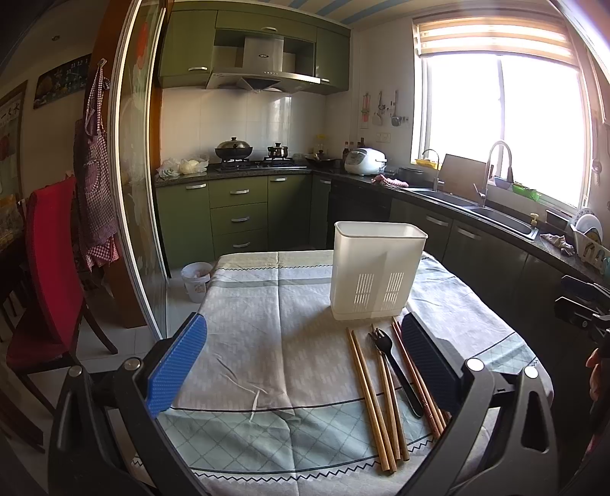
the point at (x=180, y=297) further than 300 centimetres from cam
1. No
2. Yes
1
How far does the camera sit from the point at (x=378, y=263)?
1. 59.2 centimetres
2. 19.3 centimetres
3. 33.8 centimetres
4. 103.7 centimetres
3
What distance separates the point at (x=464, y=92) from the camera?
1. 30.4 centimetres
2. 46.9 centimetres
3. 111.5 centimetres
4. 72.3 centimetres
3
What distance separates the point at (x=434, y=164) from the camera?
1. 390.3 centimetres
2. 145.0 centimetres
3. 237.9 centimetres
2
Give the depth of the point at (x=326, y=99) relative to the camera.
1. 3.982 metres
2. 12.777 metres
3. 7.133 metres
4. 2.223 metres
4
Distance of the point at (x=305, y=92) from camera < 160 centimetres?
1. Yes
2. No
2
